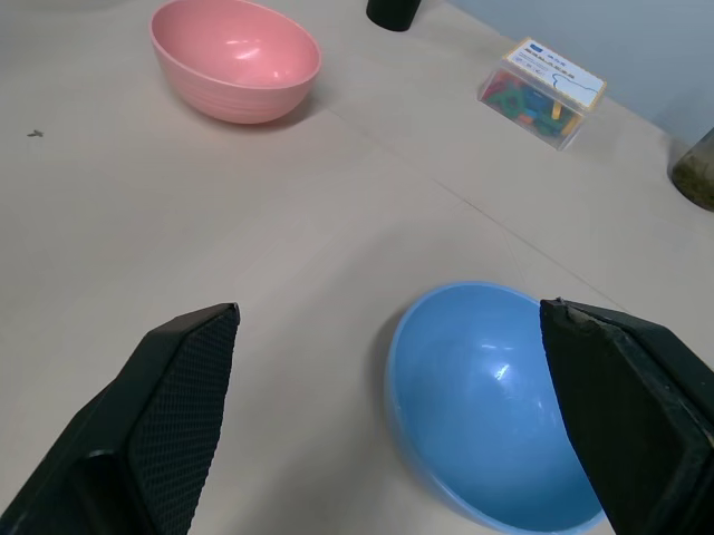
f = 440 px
1. Looking at this photo, what's the depth of the spot at [347, 360]? Give it in centimeters. Say it as you would aloud.
Twenty-seven centimetres.
2. The spot at [385, 103] vs the spot at [230, 268], which is nearer the lens?
The spot at [230, 268].
3. What is the distance between the camera and the spot at [282, 69]? Give it in centimeters. Say it as you would aloud.
Forty-one centimetres.
4. From this vantage point, how far off is the spot at [615, 182]? Give it in centimeters. Say it as you would aloud.
Fifty centimetres.
5. Is the gap between the camera and the spot at [288, 167] smaller than 19 centimetres? (yes/no)
No.
6. Along the viewing direction, how far away is the spot at [500, 130]? Give it in centimeters. Say it as you would aloud.
Fifty centimetres.
